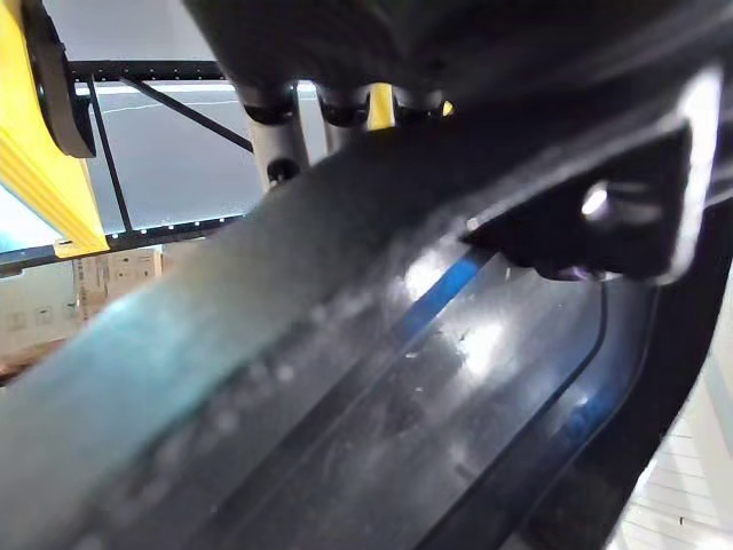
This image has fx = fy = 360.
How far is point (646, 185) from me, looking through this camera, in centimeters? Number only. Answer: 6.2
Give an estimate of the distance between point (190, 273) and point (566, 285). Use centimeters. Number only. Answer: 13.4
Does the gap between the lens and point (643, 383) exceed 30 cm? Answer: Nope.
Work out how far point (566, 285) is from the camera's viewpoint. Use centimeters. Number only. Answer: 14.3
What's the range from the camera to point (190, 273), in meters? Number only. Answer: 0.067
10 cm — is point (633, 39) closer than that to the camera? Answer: Yep.
